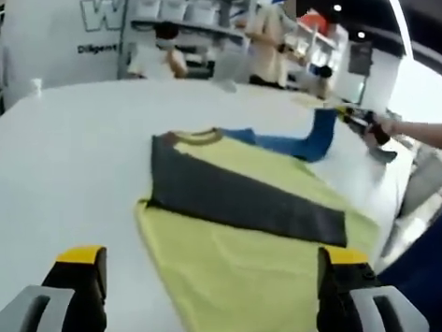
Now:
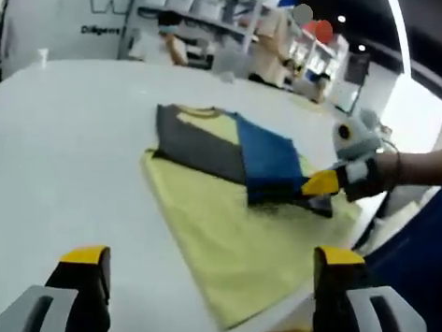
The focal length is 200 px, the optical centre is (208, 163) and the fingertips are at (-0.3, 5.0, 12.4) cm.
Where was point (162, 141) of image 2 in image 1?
[155, 187]
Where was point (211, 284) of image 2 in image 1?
out of view
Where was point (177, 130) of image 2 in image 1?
[172, 168]
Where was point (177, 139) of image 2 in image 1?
[172, 181]
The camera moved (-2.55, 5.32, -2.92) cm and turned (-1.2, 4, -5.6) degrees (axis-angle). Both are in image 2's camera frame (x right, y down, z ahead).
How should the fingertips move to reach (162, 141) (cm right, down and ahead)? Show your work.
Match in image 1: (155, 187)
Lens distortion: small
With the camera's turn undone = (155, 187) rotated by (1.2, -4, 5.6) degrees = (138, 177)
Disparity in y = 177 - 141 = 36 px
Pixels from centre = 177 - 163 = 14 px
Depth = (focal length * move down - pixels from centre * move ahead) / disparity = (200 * 5.32 - 14 * (-2.92)) / 36 = (1064 - (-40.88)) / 36 = 1104.88 / 36 = 30.7 cm
Right of the camera: about -7.3 cm
Down from the camera: about -3.4 cm
Offset = (right, down, depth) - fingertips = (-7.3, -3.4, 30.7) - (-0.3, 5.0, 12.4) = (-7.0, -8.4, 18.3) cm
Between the fingers? no
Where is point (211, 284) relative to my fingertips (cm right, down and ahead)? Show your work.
Match in image 1: out of view, so can't triangulate
Depth: about 15.4 cm
Right of the camera: about 0.3 cm
Down from the camera: about 10.8 cm
Offset = (right, down, depth) - fingertips = (0.3, 10.8, 15.4) - (-0.3, 5.0, 12.4) = (0.6, 5.8, 3.0) cm
Between the fingers? no
